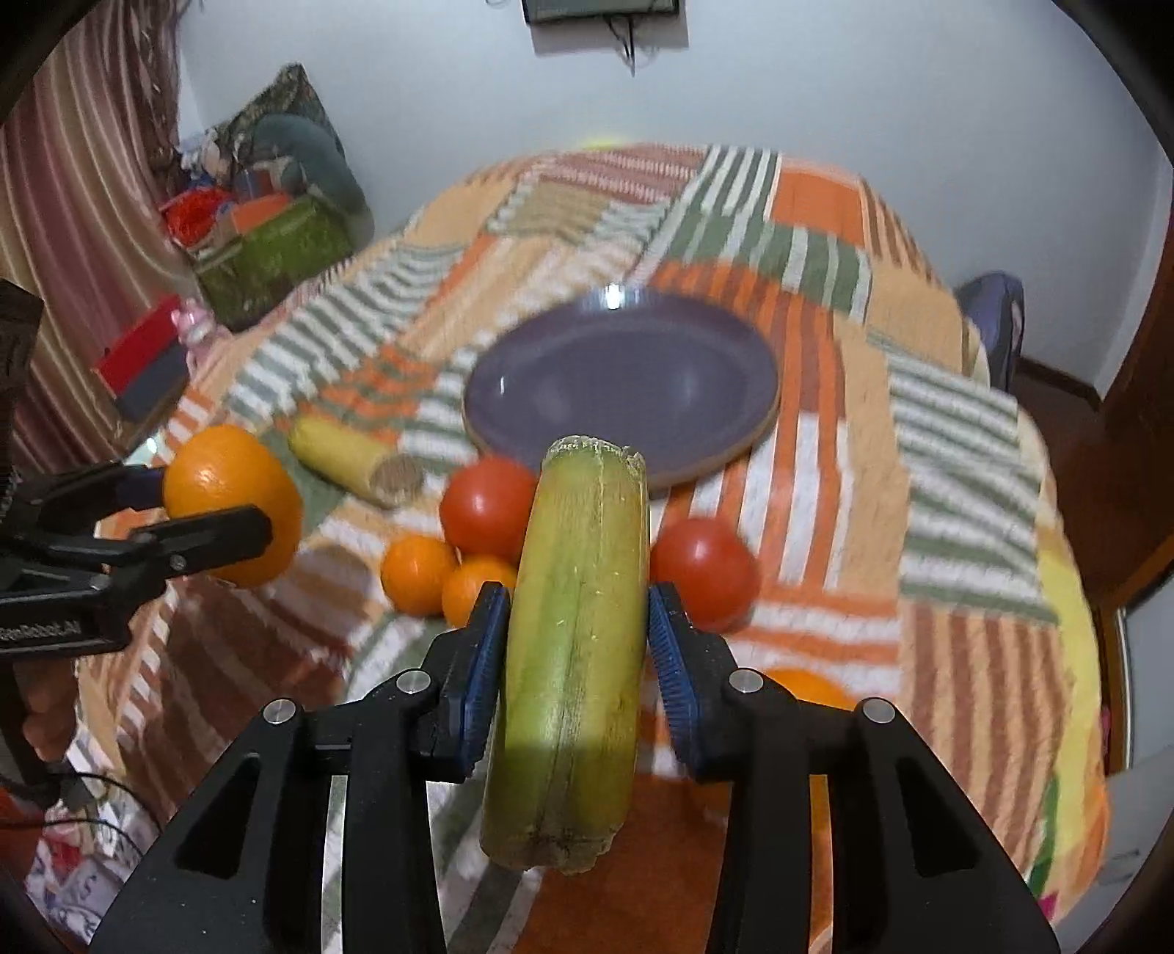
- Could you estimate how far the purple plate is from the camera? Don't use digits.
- Twenty-seven centimetres
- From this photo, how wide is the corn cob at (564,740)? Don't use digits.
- Three centimetres
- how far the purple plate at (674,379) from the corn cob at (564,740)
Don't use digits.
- Twenty-three centimetres
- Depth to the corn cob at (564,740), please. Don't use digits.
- Eight centimetres
